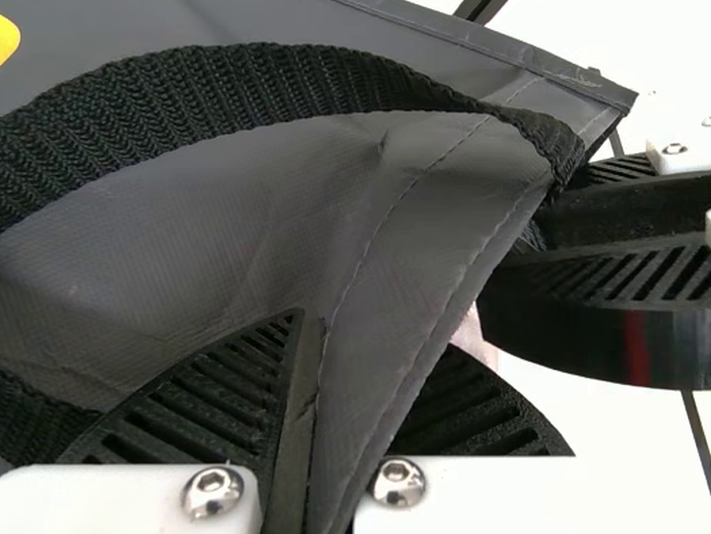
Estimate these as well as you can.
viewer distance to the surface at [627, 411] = 44 cm
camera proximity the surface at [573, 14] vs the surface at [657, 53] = the surface at [573, 14]
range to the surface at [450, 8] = 45 cm
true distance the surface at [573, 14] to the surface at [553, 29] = 2 cm
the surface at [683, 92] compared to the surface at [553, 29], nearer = the surface at [553, 29]
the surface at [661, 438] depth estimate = 45 cm
